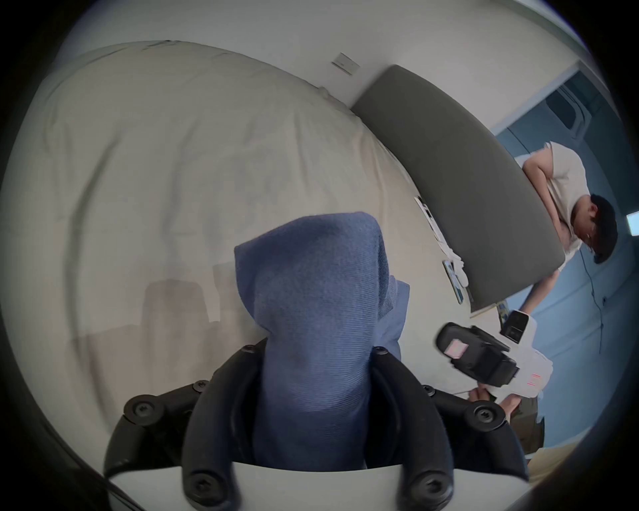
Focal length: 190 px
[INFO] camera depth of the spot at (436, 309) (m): 0.384
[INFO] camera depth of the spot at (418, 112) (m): 0.734
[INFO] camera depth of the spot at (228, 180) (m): 0.200
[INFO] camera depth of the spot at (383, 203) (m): 0.447
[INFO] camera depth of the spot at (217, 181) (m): 0.189
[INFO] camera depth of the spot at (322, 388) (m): 0.069
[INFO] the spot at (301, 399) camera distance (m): 0.067
